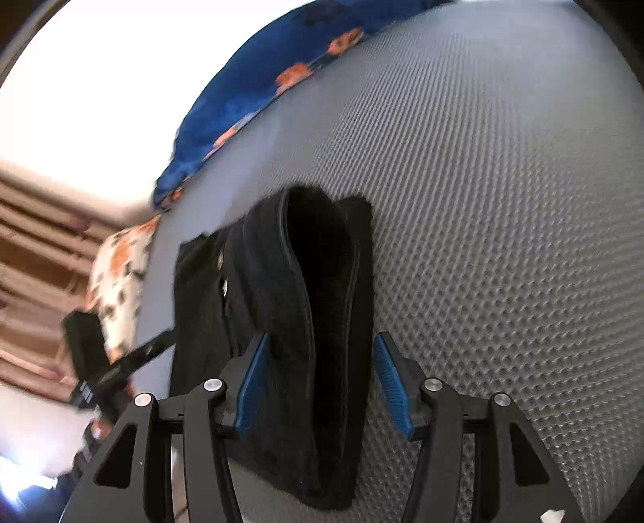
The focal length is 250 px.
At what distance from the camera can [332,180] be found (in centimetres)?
19.1

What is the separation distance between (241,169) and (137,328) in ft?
1.984

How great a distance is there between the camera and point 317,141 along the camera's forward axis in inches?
8.77

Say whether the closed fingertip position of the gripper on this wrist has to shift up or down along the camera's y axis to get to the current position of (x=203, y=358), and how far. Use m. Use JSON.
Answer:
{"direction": "down", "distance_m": 0.041}

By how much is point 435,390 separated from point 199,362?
0.210m

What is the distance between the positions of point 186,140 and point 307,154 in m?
0.352

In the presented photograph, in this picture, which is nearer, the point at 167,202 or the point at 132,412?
the point at 132,412

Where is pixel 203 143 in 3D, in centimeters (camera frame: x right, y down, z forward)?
(-23.1, -26.1, 40.8)

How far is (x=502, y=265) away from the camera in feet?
0.316

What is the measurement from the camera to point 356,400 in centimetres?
11.1

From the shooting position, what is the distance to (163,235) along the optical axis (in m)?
0.604

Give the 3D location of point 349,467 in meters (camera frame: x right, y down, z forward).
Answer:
(0.016, 0.104, 0.103)

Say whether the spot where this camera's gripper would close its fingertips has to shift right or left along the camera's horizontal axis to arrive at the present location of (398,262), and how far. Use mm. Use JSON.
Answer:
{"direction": "right", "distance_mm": 43}

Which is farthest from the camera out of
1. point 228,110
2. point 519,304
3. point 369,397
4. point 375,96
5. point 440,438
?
point 228,110

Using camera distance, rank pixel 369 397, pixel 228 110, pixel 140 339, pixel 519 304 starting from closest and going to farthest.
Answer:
pixel 519 304, pixel 369 397, pixel 228 110, pixel 140 339

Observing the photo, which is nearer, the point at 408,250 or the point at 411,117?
the point at 408,250

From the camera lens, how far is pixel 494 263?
9.9 centimetres

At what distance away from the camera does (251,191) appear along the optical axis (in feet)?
0.922

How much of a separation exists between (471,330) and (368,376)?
5.6 centimetres

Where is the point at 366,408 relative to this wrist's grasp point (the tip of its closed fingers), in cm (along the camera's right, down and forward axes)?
(2.4, 3.6, -1.0)

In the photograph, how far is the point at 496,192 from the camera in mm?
105

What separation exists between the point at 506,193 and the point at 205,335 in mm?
252

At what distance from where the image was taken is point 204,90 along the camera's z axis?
331 mm

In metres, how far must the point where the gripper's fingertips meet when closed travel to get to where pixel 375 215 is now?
0.085

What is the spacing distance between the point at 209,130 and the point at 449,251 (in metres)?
0.462

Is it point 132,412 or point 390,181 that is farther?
point 390,181

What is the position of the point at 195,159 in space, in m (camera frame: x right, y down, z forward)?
(-0.268, -0.247, 0.449)
